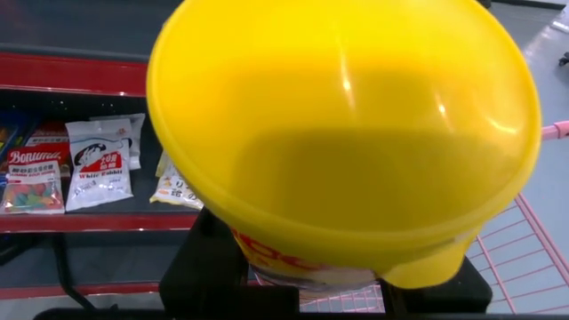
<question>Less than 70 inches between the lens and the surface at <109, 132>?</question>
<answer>yes</answer>
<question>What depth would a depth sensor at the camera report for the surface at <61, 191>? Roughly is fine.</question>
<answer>26 inches</answer>
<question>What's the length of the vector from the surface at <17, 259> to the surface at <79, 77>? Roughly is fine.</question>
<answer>37 inches</answer>
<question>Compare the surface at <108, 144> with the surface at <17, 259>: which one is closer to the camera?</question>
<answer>the surface at <108, 144></answer>
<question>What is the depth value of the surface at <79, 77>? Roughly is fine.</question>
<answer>14 inches</answer>
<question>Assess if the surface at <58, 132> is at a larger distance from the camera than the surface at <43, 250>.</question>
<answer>no</answer>
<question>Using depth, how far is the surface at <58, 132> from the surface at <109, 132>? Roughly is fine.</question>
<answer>5 inches</answer>
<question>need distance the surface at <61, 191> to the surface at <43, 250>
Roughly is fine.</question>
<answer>19 inches</answer>
